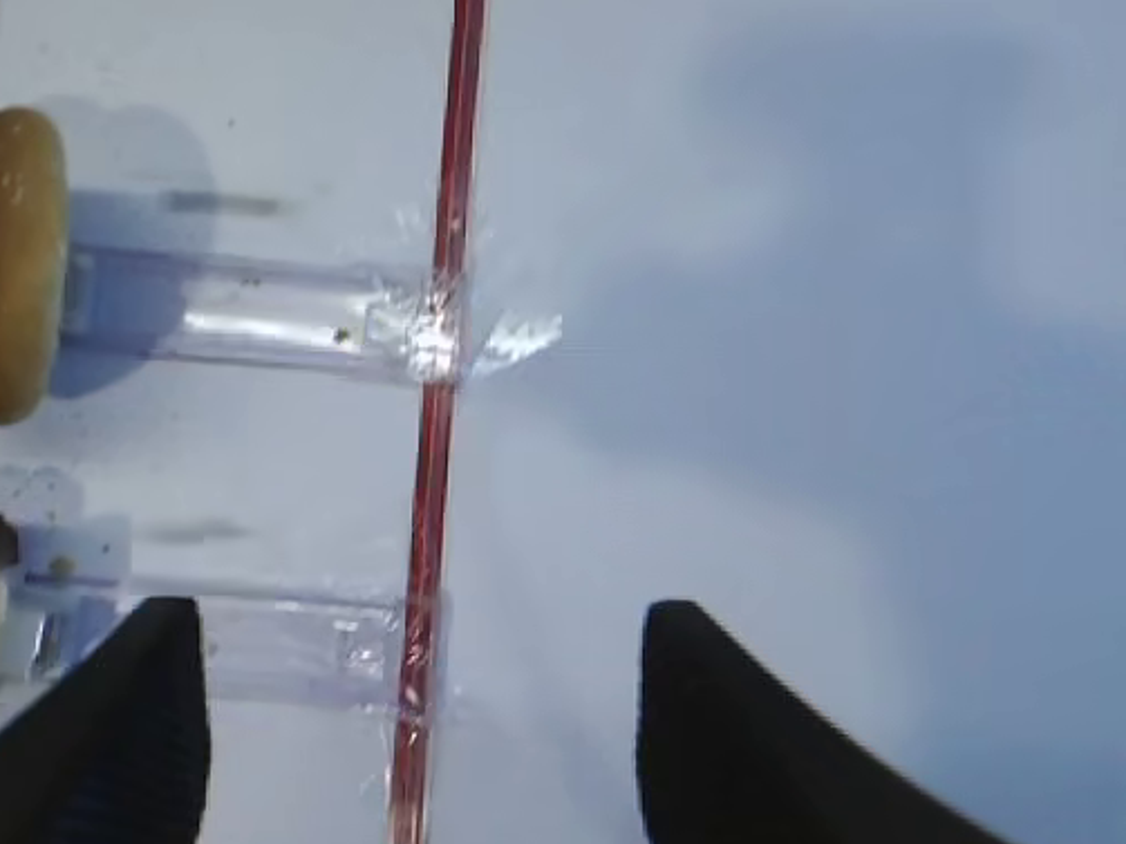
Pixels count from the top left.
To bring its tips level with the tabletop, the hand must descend 23.4 cm.
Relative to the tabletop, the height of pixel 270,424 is 0.0 cm.
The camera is 35.6 cm above the tabletop.
